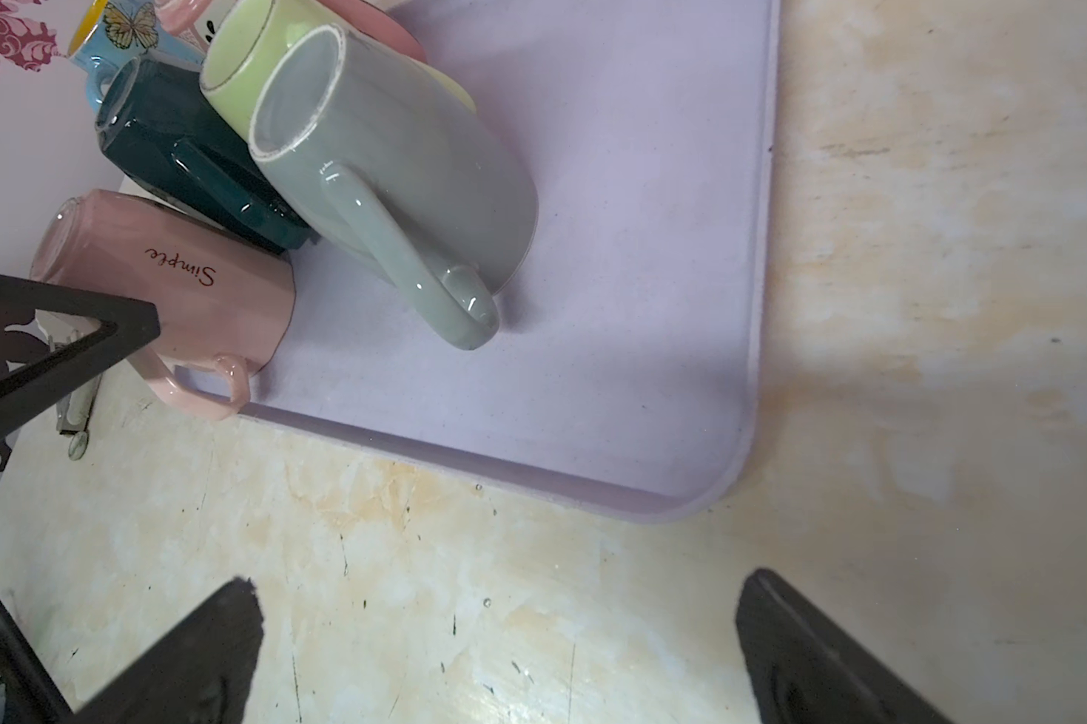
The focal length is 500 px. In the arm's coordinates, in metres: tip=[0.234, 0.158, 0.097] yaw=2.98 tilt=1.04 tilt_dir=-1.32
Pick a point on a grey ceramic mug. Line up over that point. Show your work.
Grey ceramic mug: pixel (372, 149)
Where the gripper would land: (654, 595)
Error right in the picture: about -0.048 m
Error up in the picture: about 0.126 m
Picture right, in the arm's axes = (cos(yaw), sin(yaw)) = (cos(2.98), sin(2.98)) = (-0.987, 0.161)
Picture up, in the arm's axes = (-sin(yaw), cos(yaw)) = (-0.161, -0.987)
Move = error right * picture right + error up * picture up = -0.048 * (-0.987, 0.161) + 0.126 * (-0.161, -0.987) = (0.027, -0.132) m
Goal = tip + move = (0.234, 0.158) + (0.027, -0.132) = (0.261, 0.026) m
Length of the move = sqrt(0.027^2 + (-0.132)^2) = 0.135 m
Lined up before the move (within 0.02 m)? 0.135 >= 0.02, so no
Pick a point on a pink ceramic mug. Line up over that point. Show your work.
Pink ceramic mug: pixel (126, 248)
Where the gripper would land: (654, 595)
Error right in the picture: about -0.219 m
Error up in the picture: about 0.144 m
Picture right, in the arm's axes = (cos(yaw), sin(yaw)) = (cos(2.98), sin(2.98)) = (-0.987, 0.161)
Picture up, in the arm's axes = (-sin(yaw), cos(yaw)) = (-0.161, -0.987)
Move = error right * picture right + error up * picture up = -0.219 * (-0.987, 0.161) + 0.144 * (-0.161, -0.987) = (0.193, -0.177) m
Goal = tip + move = (0.234, 0.158) + (0.193, -0.177) = (0.427, -0.019) m
Length of the move = sqrt(0.193^2 + (-0.177)^2) = 0.262 m
Lined up before the move (within 0.02 m)? 0.262 >= 0.02, so no
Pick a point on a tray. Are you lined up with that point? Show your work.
Tray: pixel (609, 35)
Where the gripper would land: (654, 595)
Error right in the picture: about 0.011 m, after correcting for the viewing angle (in raw pixels, the point is left of the landing spot)
Error up in the picture: about 0.229 m
Picture right, in the arm's axes = (cos(yaw), sin(yaw)) = (cos(2.98), sin(2.98)) = (-0.987, 0.161)
Picture up, in the arm's axes = (-sin(yaw), cos(yaw)) = (-0.161, -0.987)
Move = error right * picture right + error up * picture up = 0.011 * (-0.987, 0.161) + 0.229 * (-0.161, -0.987) = (-0.048, -0.224) m
Goal = tip + move = (0.234, 0.158) + (-0.048, -0.224) = (0.186, -0.066) m
Length of the move = sqrt((-0.048)^2 + (-0.224)^2) = 0.229 m
Lined up (within 0.02 m)? 0.229 >= 0.02, so no
